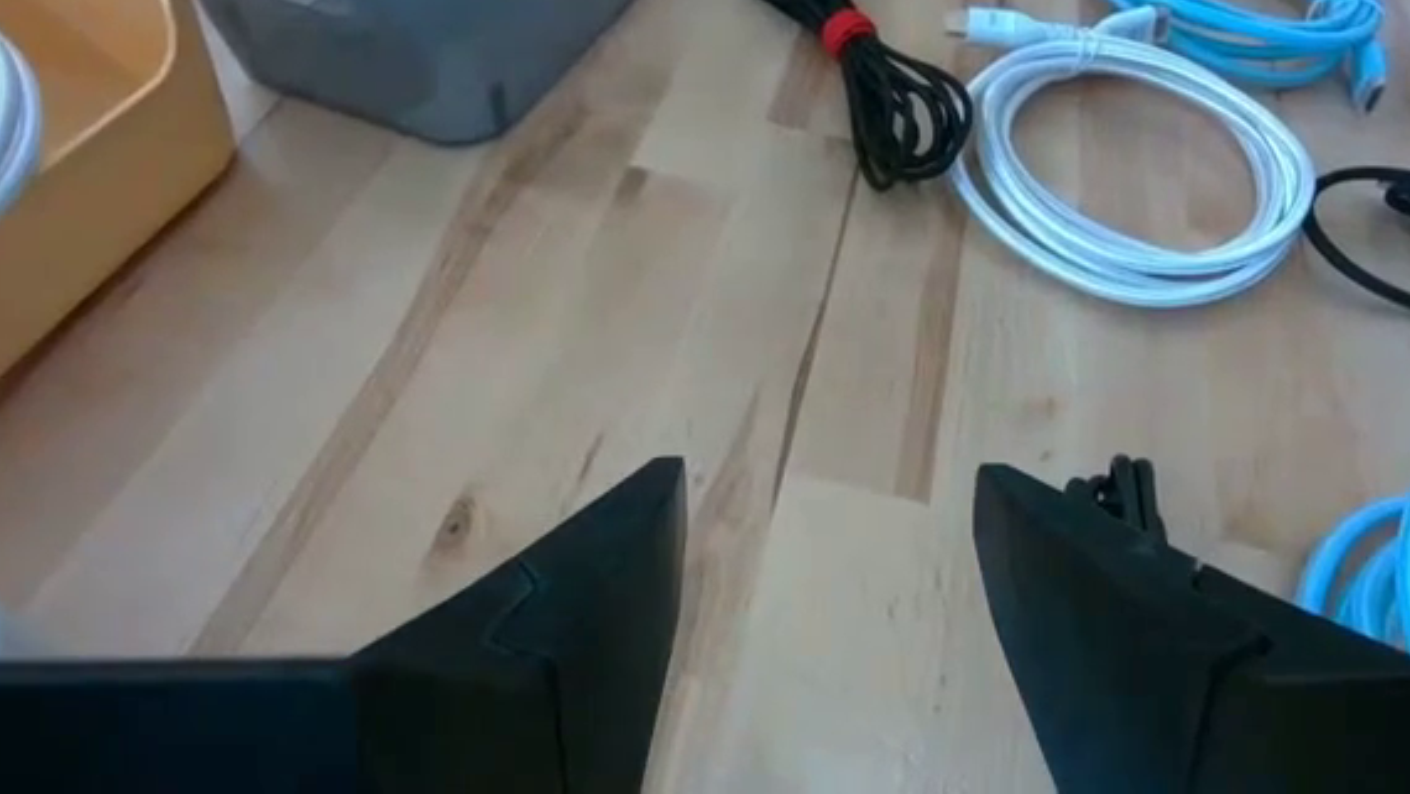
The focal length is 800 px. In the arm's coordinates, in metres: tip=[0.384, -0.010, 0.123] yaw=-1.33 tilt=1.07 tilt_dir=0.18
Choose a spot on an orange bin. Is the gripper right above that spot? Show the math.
Orange bin: pixel (95, 18)
Where the gripper would land: (751, 741)
Error right in the picture ≈ -0.246 m
Error up in the picture ≈ 0.223 m
Picture right, in the arm's axes = (cos(yaw), sin(yaw)) = (cos(-1.33), sin(-1.33)) = (0.238, -0.971)
Picture up, in the arm's axes = (-sin(yaw), cos(yaw)) = (0.971, 0.238)
Move = error right × picture right + error up × picture up = -0.246 × (0.238, -0.971) + 0.223 × (0.971, 0.238) = (0.158, 0.292) m
Target = tip + move = (0.384, -0.010) + (0.158, 0.292) = (0.542, 0.282) m
Distance to move = √(0.158² + 0.292²) = 0.332 m
Lined up (within 0.02 m)? 0.332 ≥ 0.02, so no
